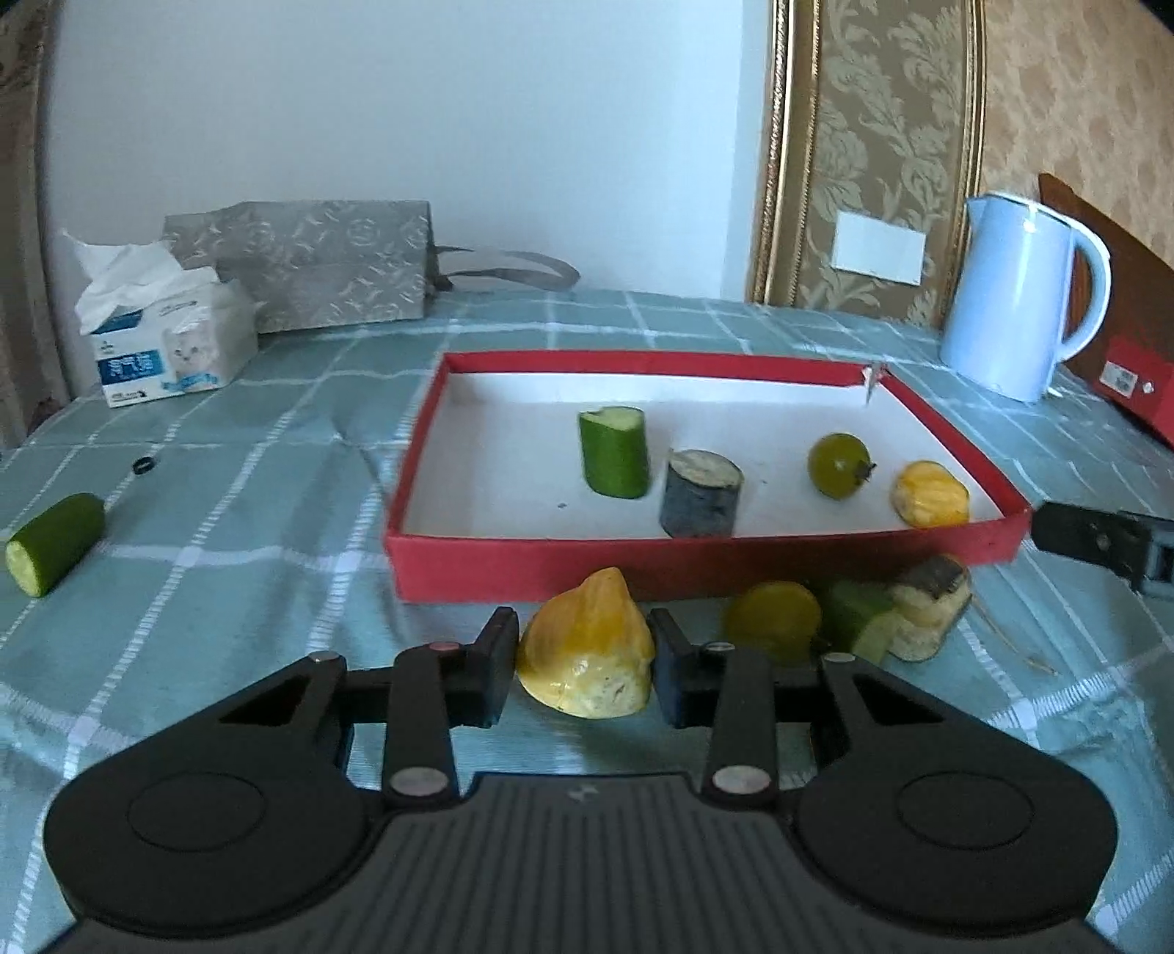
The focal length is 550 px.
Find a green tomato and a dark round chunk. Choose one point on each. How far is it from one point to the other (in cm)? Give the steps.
Green tomato: at (839, 456), depth ≈ 26.6 cm
Dark round chunk: at (700, 494), depth ≈ 22.5 cm
Offset across the image ≈ 8.8 cm
Depth offset = 26.6 - 22.5 = 4.1 cm
Total distance = sqrt(offset across the image^2 + depth offset^2) = sqrt(8.8^2 + 4.1^2) = 9.7 cm
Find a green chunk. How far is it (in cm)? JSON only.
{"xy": [863, 624], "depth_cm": 17.1}
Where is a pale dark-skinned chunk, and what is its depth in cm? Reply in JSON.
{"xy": [928, 605], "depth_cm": 17.2}
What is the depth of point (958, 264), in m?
0.695
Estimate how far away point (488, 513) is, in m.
0.251
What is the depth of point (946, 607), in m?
0.173
